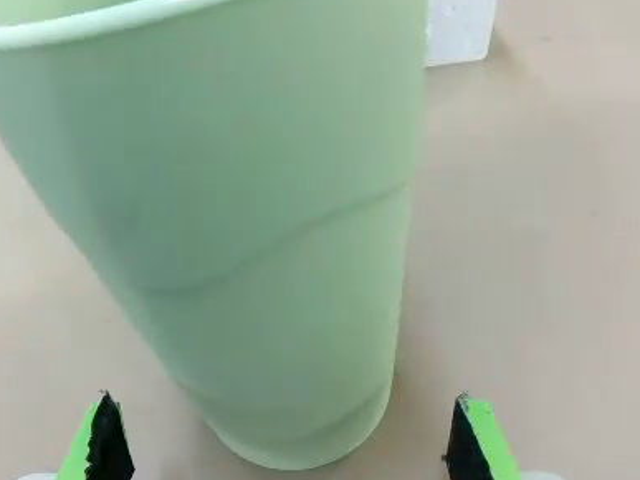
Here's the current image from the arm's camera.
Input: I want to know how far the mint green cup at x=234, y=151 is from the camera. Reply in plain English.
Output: Around 3 inches.
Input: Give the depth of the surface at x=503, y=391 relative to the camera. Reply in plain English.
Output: Around 8 inches.
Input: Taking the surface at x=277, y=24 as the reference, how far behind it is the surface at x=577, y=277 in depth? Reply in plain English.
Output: 6 inches farther.
